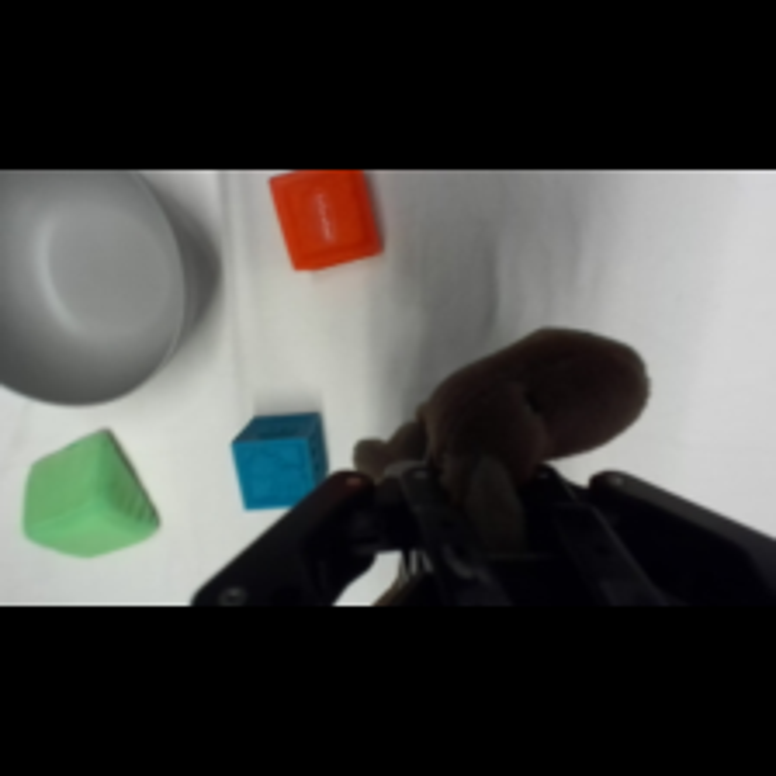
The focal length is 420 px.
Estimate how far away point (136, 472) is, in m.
0.362
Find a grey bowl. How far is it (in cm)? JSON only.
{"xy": [77, 285], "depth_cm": 31.7}
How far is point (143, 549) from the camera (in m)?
0.383
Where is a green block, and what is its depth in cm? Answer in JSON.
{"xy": [88, 497], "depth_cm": 32.4}
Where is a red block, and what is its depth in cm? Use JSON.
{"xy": [327, 216], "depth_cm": 25.1}
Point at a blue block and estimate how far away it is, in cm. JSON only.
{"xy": [278, 459], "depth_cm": 29.9}
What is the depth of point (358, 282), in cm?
31.0
